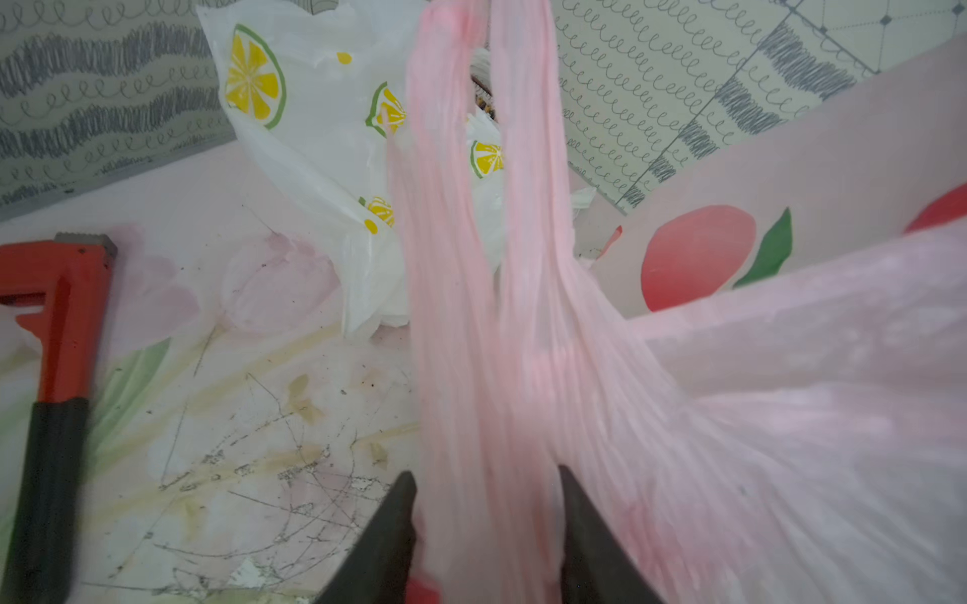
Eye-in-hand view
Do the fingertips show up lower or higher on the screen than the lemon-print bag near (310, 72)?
In the 2D image, the fingertips appear lower than the lemon-print bag near (310, 72).
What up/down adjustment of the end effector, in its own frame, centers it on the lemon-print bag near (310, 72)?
4.7 in up in the wrist view.
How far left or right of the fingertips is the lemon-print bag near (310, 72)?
My estimate is 5.9 in left.
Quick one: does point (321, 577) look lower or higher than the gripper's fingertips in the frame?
In the frame, point (321, 577) appears lower than the gripper's fingertips.
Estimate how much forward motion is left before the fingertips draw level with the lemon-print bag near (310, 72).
Roughly 11.0 in ahead of the tips.
